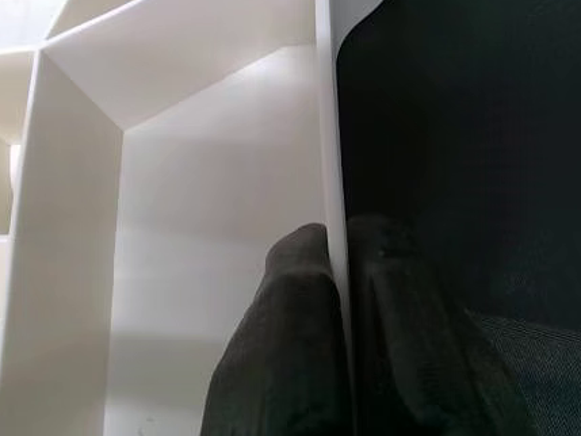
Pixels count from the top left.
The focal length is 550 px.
Input: What's the distance from my viewpoint to the spot at (69,75)? Round it.
Output: 0.12 meters
Input: Taking depth into account, what's the distance between the spot at (257,144) and the spot at (159,373)? Round it.
Output: 0.05 meters
Input: Depth ordering question: the spot at (249,370) in front of the spot at (159,373) relative to the camera? True or false?
Output: true
Input: How far into the scene is the spot at (92,350), counting from the camera? Round it.
Output: 0.11 meters
Input: The spot at (281,325) from the spot at (92,350), distance? Round it.
Output: 0.07 meters
Input: distance camera the spot at (257,144)
Round it.
Output: 0.13 meters
Input: Farther one, the spot at (281,325) or the spot at (489,324)?
Output: the spot at (489,324)
Input: Estimate the distance that separates the spot at (249,370) and the spot at (489,324). Round it.
Output: 0.06 meters
